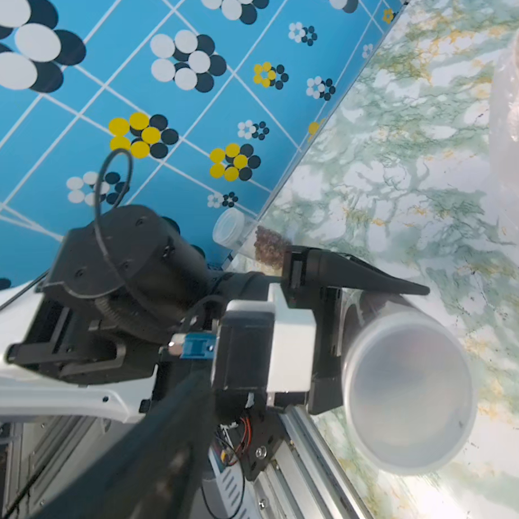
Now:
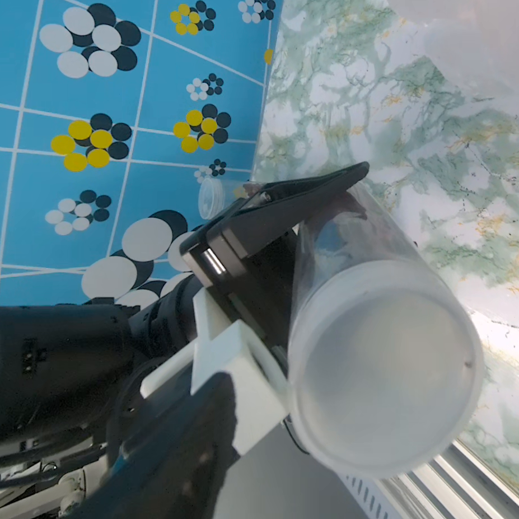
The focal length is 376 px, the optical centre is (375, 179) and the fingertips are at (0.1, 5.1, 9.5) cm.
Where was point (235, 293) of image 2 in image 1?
[295, 299]
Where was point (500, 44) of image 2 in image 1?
out of view
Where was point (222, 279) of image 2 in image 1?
[294, 286]
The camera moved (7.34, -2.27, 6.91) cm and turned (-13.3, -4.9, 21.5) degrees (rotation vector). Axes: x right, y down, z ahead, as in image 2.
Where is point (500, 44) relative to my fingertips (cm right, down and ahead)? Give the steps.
Same point in image 1: out of view, so can't triangulate
Depth ≈ 12.3 cm
Right of the camera ≈ 4.1 cm
Down from the camera ≈ -4.1 cm
From the fingertips = (right, down, depth) - fingertips = (4.1, -4.1, 12.3) - (0.1, 5.1, 9.5) = (4.0, -9.2, 2.8) cm
Between the fingers? no
